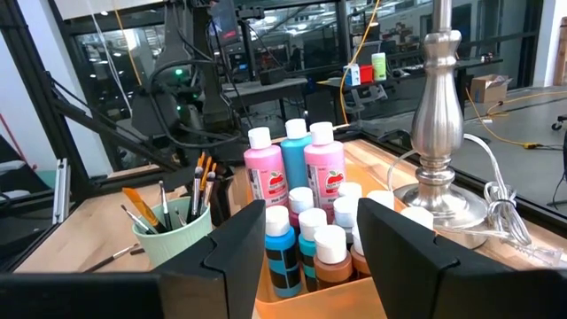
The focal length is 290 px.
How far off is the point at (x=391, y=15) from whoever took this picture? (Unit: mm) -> Roughly 3501 mm.
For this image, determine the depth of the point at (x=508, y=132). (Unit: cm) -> Roughly 310.1 cm.
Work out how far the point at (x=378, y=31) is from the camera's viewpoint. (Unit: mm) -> Roughly 3524 mm.
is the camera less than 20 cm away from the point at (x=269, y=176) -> No.
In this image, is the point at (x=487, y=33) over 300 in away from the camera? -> No.
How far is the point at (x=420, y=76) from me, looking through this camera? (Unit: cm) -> Roughly 265.1 cm.
